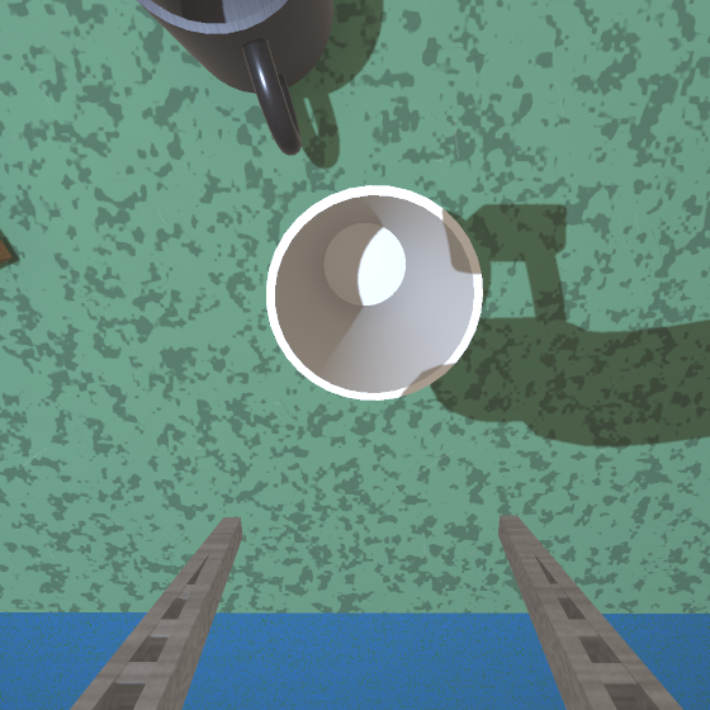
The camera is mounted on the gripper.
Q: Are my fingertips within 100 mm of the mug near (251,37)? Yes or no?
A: No
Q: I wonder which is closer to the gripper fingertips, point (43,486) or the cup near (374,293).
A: The cup near (374,293)
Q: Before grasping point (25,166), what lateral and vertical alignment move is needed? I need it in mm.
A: 183 mm left / 89 mm up
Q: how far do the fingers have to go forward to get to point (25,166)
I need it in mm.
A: 174 mm
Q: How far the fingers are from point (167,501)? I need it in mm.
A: 254 mm
